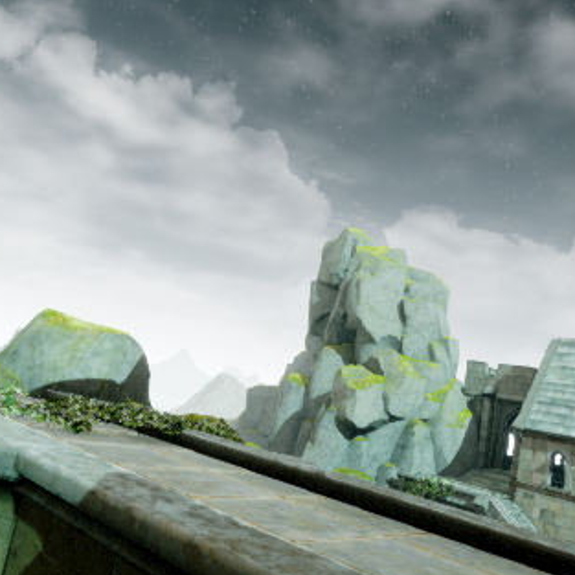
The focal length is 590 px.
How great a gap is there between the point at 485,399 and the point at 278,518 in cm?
3787

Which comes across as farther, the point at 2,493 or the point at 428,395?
the point at 428,395

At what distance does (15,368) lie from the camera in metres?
12.5

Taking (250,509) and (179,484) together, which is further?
(179,484)

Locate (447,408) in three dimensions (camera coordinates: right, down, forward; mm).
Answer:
(10471, 8019, 39260)

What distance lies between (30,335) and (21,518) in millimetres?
8784

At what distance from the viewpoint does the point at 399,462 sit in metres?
37.6

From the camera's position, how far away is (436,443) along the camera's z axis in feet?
124

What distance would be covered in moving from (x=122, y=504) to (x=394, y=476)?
3596 centimetres

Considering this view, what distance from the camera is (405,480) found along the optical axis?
3482cm

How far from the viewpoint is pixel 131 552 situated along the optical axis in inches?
143

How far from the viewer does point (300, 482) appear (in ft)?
23.5

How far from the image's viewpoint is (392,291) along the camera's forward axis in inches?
1721

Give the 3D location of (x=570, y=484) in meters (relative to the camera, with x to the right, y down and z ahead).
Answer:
(14.79, 10.34, 31.57)

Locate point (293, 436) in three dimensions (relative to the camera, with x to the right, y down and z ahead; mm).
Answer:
(351, 11052, 43759)

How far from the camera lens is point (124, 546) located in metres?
3.69

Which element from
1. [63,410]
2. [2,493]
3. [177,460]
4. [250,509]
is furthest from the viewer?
[63,410]

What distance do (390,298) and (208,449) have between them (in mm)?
36188

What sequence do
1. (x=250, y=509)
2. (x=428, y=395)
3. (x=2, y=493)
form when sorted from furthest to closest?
1. (x=428, y=395)
2. (x=250, y=509)
3. (x=2, y=493)

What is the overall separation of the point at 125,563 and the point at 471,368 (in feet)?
134

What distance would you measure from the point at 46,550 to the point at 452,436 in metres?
36.6

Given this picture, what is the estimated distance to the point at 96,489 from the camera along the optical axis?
3939 mm
